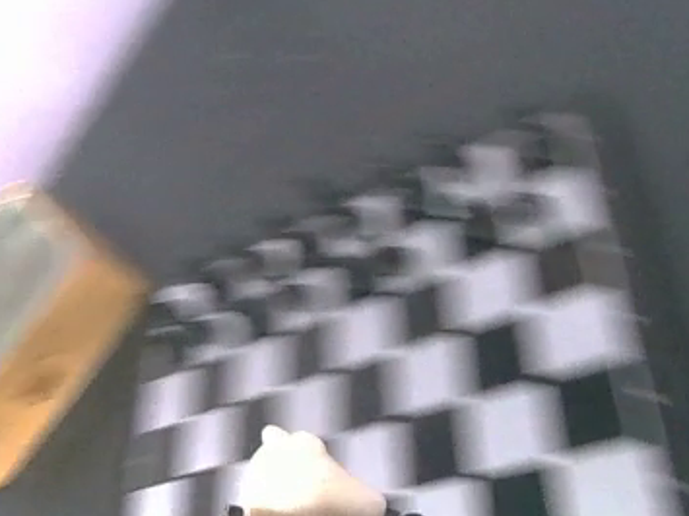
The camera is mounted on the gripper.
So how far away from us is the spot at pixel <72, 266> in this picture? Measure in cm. 47.6 cm.
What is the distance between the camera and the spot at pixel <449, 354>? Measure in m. 0.325 m.
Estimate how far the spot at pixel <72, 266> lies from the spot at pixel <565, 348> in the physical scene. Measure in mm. 316 mm.
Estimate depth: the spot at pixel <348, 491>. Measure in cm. 8.9 cm.
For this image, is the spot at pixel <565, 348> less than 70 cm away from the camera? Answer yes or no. Yes.
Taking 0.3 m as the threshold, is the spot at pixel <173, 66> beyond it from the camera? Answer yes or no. Yes.
